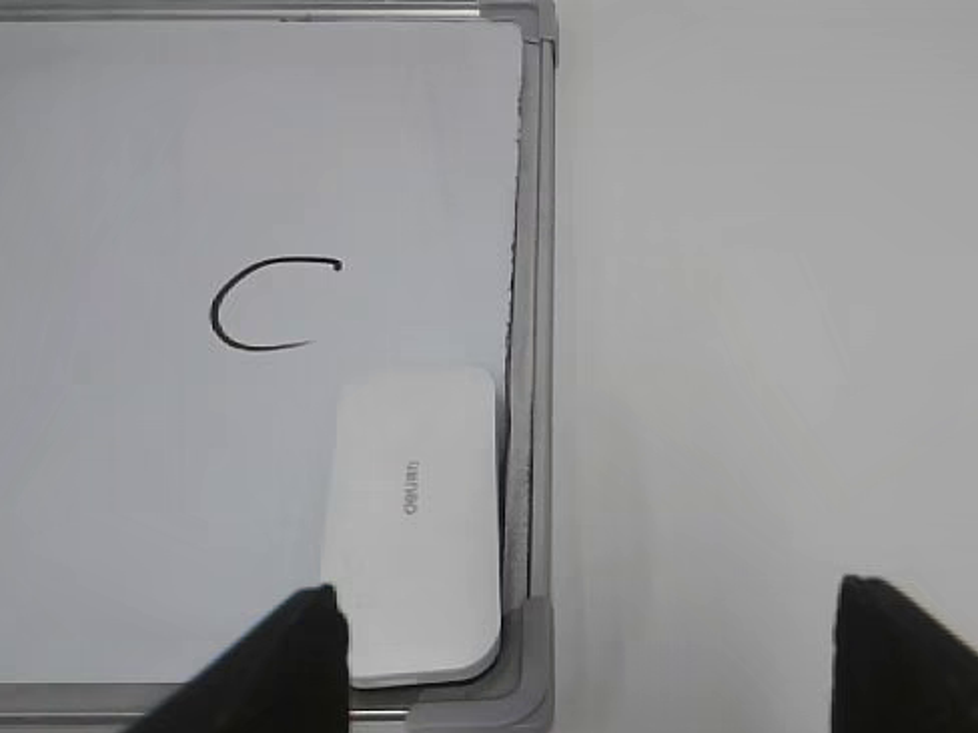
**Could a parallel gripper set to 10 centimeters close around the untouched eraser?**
Yes

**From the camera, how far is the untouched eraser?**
Approximately 36.0 centimeters

